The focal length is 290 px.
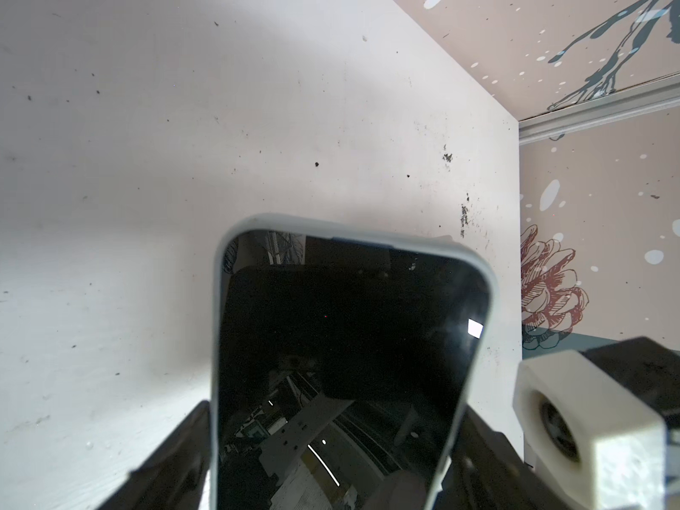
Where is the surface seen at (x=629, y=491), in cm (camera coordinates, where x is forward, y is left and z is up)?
(8.3, -7.9, -6.1)

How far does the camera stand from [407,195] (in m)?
0.335

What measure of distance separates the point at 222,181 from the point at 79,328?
0.105 metres

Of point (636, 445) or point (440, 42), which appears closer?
point (636, 445)

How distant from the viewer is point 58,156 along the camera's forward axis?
5.03 inches

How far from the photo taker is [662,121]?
0.534 meters

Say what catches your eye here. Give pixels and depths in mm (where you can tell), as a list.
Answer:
- table [99, 177]: 139 mm
- pale grey phone case [240, 225]

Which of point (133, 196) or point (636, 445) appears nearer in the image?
point (636, 445)

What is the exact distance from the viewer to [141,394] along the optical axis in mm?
154

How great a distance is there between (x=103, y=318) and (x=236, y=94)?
150 millimetres

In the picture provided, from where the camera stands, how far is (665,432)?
0.076 m

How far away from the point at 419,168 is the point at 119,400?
13.49 inches

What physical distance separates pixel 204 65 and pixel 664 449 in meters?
0.252

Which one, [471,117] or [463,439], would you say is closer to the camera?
[463,439]

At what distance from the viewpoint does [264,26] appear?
0.205 m

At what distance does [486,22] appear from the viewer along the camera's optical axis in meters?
0.387

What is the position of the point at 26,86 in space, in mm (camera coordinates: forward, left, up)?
(121, 140, 71)

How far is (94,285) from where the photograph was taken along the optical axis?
0.139m
